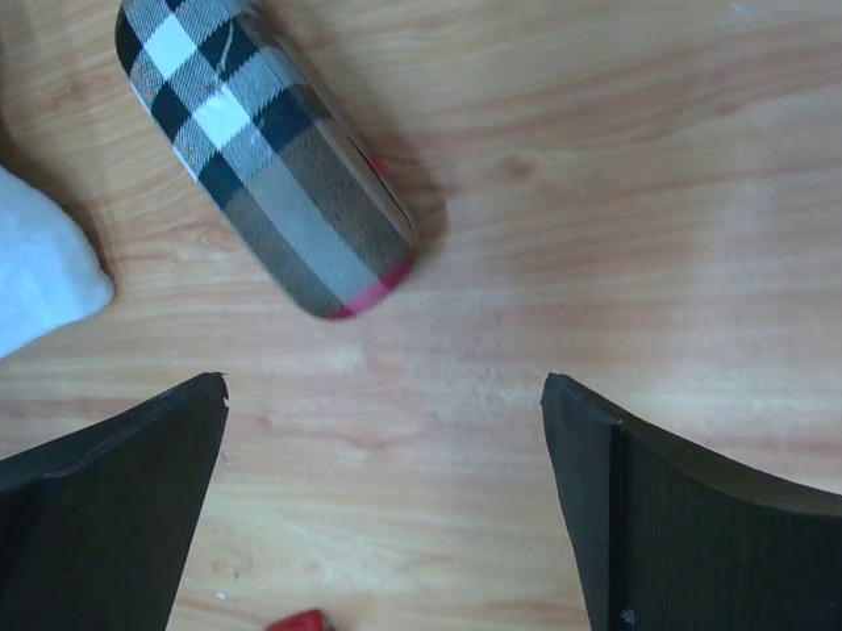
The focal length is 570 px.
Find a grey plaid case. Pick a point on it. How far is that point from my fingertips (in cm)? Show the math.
Where the fingertips would meet: at (381, 386), depth: about 14.9 cm
Grey plaid case: at (267, 151), depth: about 20.9 cm
Ahead = object depth - fingertip depth = 20.9 - 14.9 = 6.0 cm
Right of the fingertips: about -4.5 cm
Down from the fingertips: about -7.9 cm
Total distance = sqrt(ahead^2 + right^2 + down^2) = sqrt(6.0^2 + (-4.5)^2 + (-7.9)^2) = 10.9 cm
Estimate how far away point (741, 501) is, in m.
0.07
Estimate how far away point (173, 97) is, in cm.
21.5
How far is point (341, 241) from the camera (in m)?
0.21
